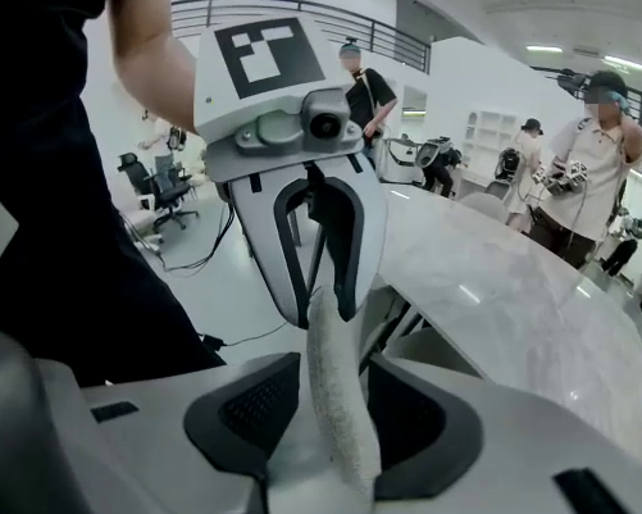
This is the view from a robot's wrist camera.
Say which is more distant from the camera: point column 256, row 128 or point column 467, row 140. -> point column 467, row 140
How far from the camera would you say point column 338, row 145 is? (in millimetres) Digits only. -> 115
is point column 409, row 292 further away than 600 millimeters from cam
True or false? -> False.
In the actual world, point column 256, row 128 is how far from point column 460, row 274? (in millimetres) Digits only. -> 390
